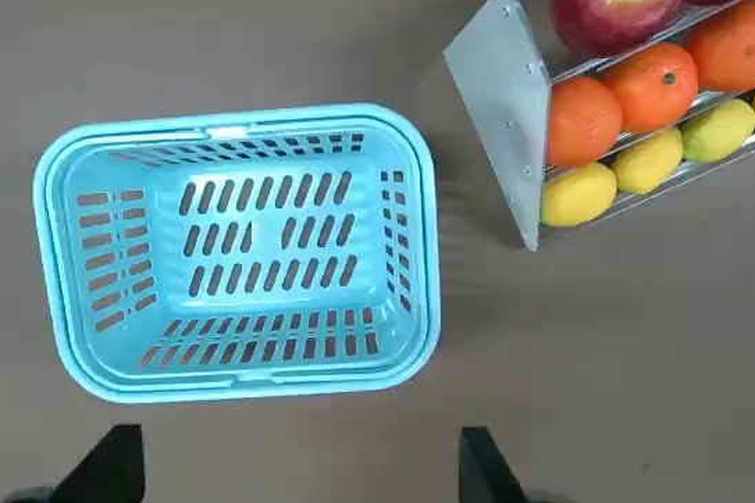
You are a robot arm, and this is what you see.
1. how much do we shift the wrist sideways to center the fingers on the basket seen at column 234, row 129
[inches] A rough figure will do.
Left by 3 inches.
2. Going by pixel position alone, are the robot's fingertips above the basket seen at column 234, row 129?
No.
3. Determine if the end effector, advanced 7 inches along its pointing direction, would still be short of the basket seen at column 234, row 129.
Yes.
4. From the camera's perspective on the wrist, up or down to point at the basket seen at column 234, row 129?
Up.
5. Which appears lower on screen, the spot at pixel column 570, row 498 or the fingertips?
The spot at pixel column 570, row 498.
